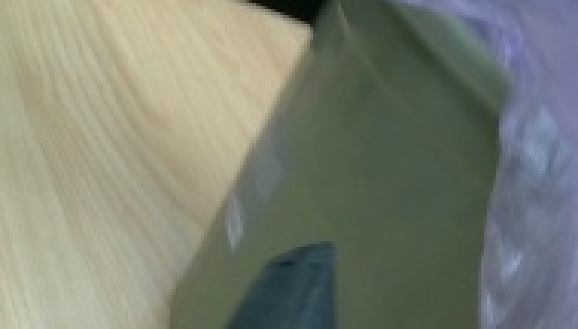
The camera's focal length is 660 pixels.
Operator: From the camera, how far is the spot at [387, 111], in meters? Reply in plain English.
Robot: The spot at [387, 111] sits 0.203 m from the camera.
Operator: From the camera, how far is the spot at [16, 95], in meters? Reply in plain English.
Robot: The spot at [16, 95] sits 0.389 m from the camera.
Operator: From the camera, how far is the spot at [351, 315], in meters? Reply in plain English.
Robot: The spot at [351, 315] sits 0.227 m from the camera.
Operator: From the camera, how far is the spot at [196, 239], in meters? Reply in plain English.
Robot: The spot at [196, 239] sits 0.371 m from the camera.
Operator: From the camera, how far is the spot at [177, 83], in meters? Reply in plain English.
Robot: The spot at [177, 83] sits 0.488 m from the camera.
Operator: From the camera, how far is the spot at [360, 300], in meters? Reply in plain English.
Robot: The spot at [360, 300] sits 0.223 m from the camera.
